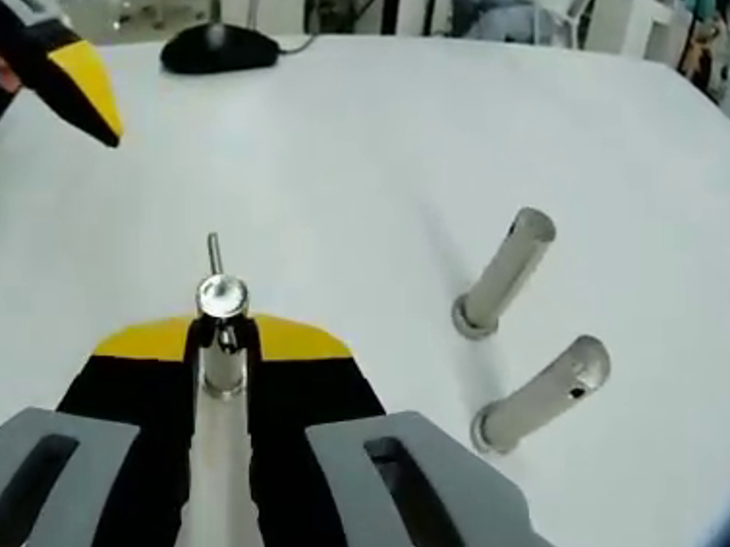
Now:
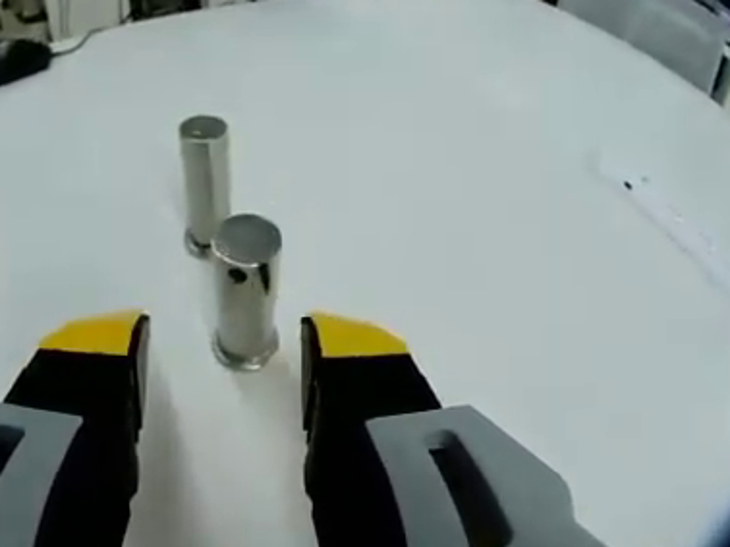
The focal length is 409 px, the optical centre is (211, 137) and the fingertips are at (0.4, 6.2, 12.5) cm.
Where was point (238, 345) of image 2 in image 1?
[507, 435]
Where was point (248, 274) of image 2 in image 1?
[585, 393]
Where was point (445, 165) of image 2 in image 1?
[643, 274]
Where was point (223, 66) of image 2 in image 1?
[445, 106]
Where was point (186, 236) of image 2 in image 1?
[454, 309]
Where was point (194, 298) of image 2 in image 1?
[452, 374]
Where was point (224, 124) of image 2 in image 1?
[549, 222]
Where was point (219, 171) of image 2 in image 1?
[529, 268]
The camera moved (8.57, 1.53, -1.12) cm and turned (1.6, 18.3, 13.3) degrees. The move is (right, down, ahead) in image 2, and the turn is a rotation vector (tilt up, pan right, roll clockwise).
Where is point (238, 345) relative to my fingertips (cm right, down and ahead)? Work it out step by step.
In image 1: (507, 435)
Lens distortion: too large to triangulate
Depth by eye ≈ 13.1 cm
Right of the camera ≈ 0.9 cm
Down from the camera ≈ 7.3 cm
From the fingertips = (right, down, depth) - fingertips = (0.9, 7.3, 13.1) - (0.4, 6.2, 12.5) = (0.5, 1.1, 0.6) cm
Would closing now pinch that exact spot? maybe
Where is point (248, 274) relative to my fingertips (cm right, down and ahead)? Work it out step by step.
In image 1: (585, 393)
Lens distortion: too large to triangulate
Depth by eye ≈ 10.6 cm
Right of the camera ≈ 1.0 cm
Down from the camera ≈ 3.7 cm
From the fingertips = (right, down, depth) - fingertips = (1.0, 3.7, 10.6) - (0.4, 6.2, 12.5) = (0.6, -2.5, -1.9) cm
Would closing now pinch that exact spot? no
